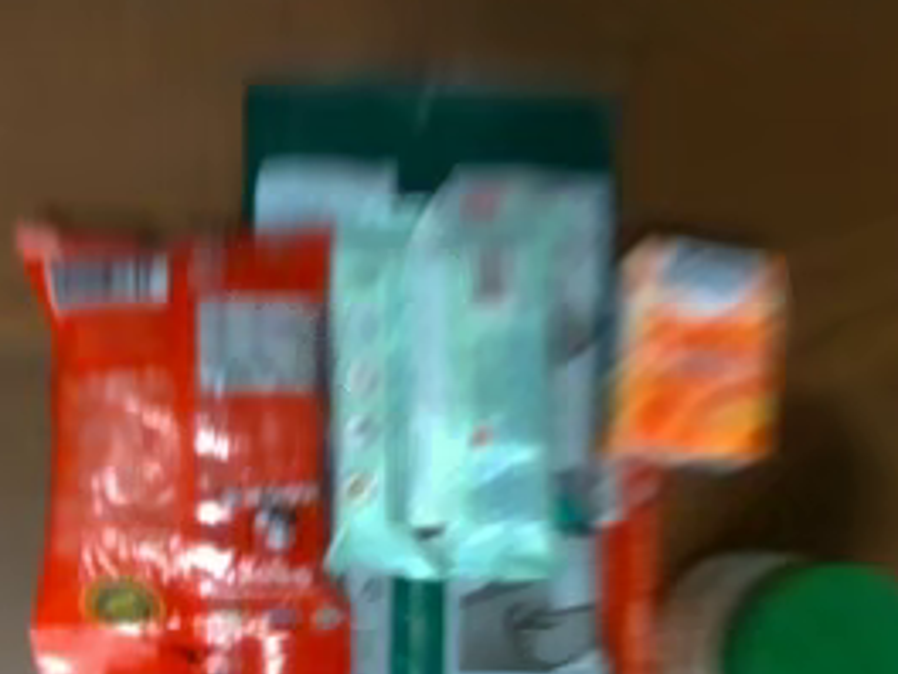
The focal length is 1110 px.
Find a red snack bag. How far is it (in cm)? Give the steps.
Location: (188, 600)
Edges: (56, 462), (321, 453)
Size in pixels = sqrt((321 - 56)**2 + (462 - 453)**2) = 265 px
Real size ~ 9.2 cm
Distance from the camera = focal length * real size / size in pixels = 1110 * 9.2 / 265 = 38.5 cm
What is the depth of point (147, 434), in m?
0.379
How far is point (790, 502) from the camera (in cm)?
42.6
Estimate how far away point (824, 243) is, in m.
0.432
